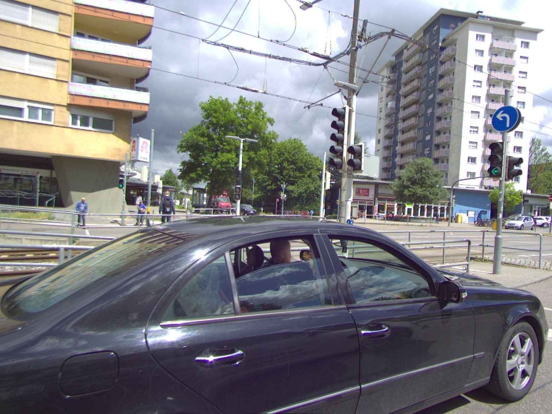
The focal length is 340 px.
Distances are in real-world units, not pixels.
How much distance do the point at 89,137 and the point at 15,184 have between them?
6.86 metres

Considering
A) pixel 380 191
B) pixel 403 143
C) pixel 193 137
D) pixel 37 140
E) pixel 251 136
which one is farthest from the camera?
pixel 403 143

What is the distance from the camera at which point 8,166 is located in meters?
24.2

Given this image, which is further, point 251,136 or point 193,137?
point 251,136

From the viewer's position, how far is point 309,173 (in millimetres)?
64468

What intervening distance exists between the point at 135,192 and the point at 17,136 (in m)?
34.3

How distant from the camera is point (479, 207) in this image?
58901 millimetres

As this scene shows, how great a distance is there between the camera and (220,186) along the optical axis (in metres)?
31.4

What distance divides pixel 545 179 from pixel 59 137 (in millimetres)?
94568

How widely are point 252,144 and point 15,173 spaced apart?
17644 millimetres

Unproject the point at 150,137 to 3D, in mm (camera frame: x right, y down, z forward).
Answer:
(-5155, -2752, 14240)

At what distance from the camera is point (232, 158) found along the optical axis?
28803 millimetres

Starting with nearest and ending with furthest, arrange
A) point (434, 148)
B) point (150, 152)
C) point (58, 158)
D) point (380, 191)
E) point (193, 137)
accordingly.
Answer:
point (150, 152) → point (58, 158) → point (193, 137) → point (380, 191) → point (434, 148)

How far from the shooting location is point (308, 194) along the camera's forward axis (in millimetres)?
59497

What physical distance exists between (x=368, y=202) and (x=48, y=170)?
46.4m

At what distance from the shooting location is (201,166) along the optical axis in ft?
99.0

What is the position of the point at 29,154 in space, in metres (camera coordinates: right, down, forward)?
(-17.57, -3.57, 24.91)

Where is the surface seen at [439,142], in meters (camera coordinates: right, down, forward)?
(33.69, -12.73, 68.70)

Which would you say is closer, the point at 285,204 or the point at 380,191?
the point at 380,191

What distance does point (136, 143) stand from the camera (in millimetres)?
22992

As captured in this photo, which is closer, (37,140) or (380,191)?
(37,140)

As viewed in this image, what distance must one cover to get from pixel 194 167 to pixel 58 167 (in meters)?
10.2

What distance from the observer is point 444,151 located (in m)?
66.1
